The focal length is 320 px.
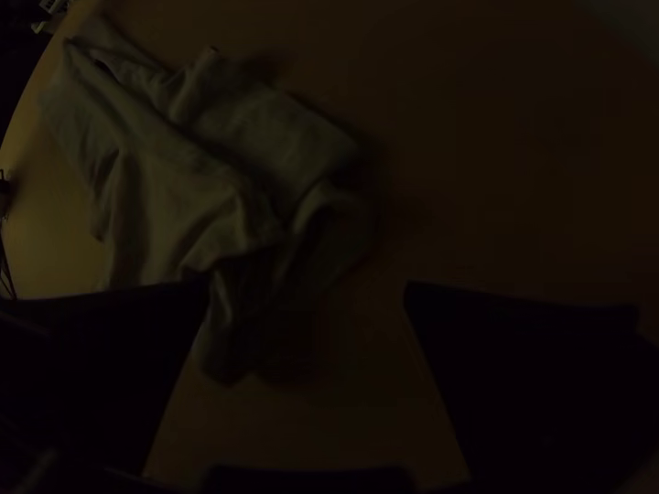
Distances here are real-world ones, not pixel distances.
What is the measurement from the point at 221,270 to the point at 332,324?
3.12 inches

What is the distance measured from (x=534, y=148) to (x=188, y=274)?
241 mm

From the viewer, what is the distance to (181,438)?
241 mm

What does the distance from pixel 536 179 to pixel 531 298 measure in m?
0.075

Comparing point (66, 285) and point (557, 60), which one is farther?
point (66, 285)

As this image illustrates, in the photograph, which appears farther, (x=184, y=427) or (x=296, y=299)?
(x=184, y=427)

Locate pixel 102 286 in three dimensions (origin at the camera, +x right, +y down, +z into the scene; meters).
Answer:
(-0.205, 0.043, 0.231)

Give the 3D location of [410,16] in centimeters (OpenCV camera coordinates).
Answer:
(6.7, -17.6, 19.0)

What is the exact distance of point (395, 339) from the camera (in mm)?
192

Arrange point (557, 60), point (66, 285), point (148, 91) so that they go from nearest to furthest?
1. point (557, 60)
2. point (148, 91)
3. point (66, 285)

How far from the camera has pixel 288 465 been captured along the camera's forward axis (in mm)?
211

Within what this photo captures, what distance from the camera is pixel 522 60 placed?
0.167 metres

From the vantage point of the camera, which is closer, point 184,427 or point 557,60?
point 557,60

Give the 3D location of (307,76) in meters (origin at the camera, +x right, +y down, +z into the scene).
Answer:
(-0.015, -0.128, 0.212)

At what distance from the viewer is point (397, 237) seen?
0.193 m

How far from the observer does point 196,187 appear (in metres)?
0.191

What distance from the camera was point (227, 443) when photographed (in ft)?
0.742

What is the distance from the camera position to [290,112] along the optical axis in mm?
204

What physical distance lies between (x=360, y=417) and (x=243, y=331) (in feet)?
0.332

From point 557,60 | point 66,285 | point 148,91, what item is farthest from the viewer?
point 66,285

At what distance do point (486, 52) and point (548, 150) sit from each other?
8.4 cm

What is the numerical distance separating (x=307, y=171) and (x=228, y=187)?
4.9 centimetres

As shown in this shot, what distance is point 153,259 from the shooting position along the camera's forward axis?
0.225 meters
